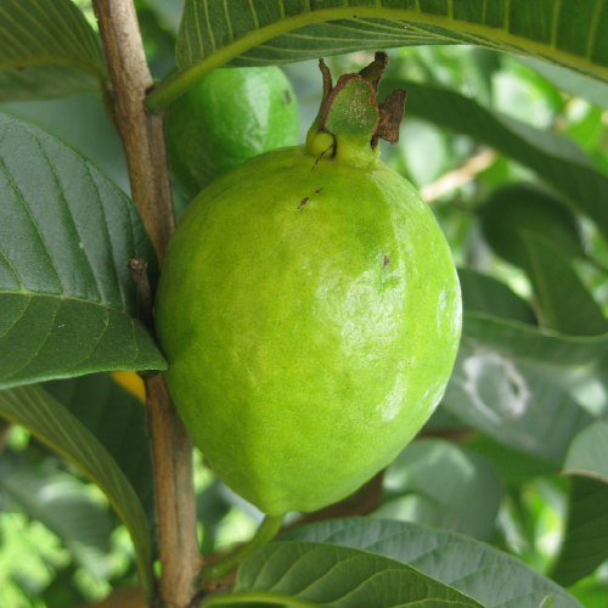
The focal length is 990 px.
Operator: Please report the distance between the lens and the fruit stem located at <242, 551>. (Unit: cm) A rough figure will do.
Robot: ~22cm
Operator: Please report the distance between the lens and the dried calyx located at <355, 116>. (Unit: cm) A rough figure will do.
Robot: ~19cm
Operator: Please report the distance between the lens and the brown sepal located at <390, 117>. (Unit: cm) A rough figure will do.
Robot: ~19cm
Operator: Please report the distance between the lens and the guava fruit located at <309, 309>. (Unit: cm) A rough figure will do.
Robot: ~17cm
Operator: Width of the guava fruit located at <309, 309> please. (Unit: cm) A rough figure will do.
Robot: ~5cm
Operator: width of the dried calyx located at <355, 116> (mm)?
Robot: ~17mm
